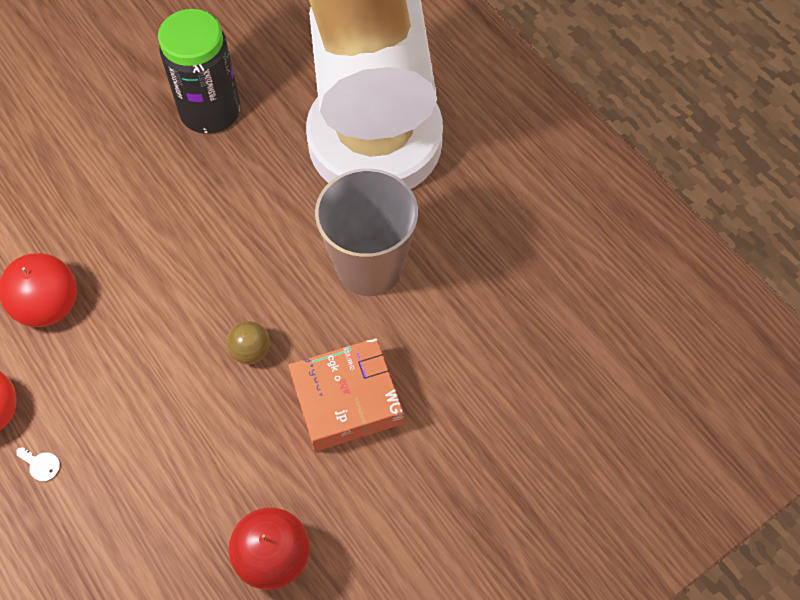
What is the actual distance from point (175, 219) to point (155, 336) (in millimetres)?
128

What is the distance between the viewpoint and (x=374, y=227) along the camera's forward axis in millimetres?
1027

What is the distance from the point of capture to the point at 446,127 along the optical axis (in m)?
1.107

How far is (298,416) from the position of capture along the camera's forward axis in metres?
0.965

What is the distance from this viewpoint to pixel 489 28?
1.166 meters

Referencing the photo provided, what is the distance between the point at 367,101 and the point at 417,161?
0.400ft

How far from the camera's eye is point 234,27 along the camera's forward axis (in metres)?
1.167

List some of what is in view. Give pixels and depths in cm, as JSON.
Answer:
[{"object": "box", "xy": [346, 394], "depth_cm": 94.1}, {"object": "ball", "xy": [248, 342], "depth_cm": 95.6}]

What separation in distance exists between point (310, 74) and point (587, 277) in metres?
0.371

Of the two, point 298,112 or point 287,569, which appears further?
point 298,112

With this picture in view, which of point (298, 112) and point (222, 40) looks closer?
point (222, 40)

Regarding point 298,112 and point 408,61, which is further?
point 298,112

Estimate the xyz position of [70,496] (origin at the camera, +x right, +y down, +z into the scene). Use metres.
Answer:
(-0.290, 0.173, 0.932)

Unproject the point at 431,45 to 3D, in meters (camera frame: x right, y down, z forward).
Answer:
(0.034, -0.277, 1.155)

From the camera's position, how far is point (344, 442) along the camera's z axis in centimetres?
95.2

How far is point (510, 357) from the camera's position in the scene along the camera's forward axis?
99.0 centimetres

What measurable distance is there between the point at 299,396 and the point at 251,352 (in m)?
0.062

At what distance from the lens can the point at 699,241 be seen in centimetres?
104.6
